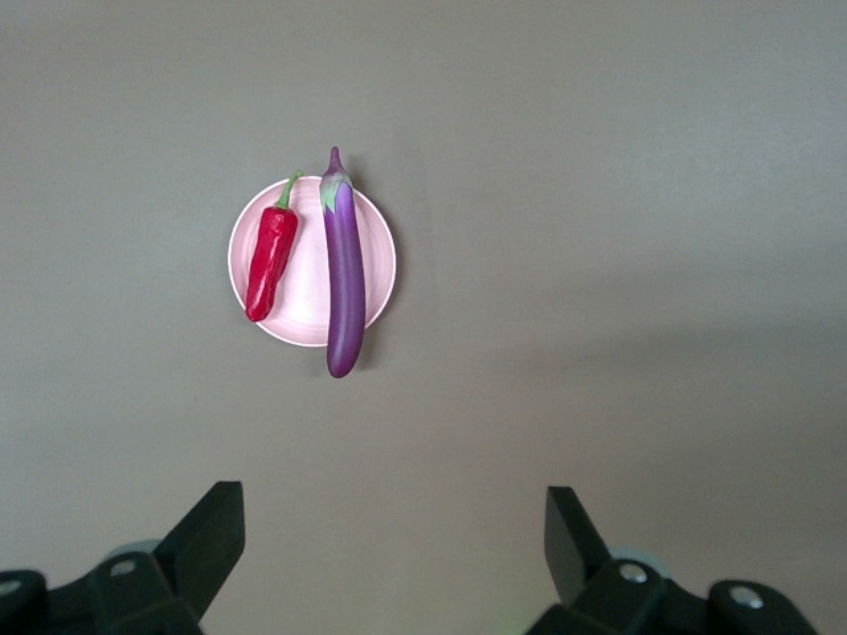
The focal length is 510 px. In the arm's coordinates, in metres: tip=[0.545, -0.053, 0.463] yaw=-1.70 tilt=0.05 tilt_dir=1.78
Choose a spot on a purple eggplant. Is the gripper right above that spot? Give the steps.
Purple eggplant: at (346, 271)
Where the gripper would land: (437, 334)
Error right in the image ~ -0.094 m
Error up in the image ~ 0.079 m
Image right, in the arm's axes = (cos(yaw), sin(yaw)) = (cos(-1.70), sin(-1.70)) = (-0.129, -0.992)
Image up, in the arm's axes = (-sin(yaw), cos(yaw)) = (0.992, -0.129)
Move = error right * image right + error up * image up = -0.094 * (-0.129, -0.992) + 0.079 * (0.992, -0.129) = (0.090, 0.083) m
New position = tip + move = (0.545, -0.053) + (0.090, 0.083) = (0.635, 0.030) m
Distance to move = sqrt(0.090**2 + 0.083**2) = 0.122 m
Lined up (within 0.02 m)? 0.122 >= 0.02, so no
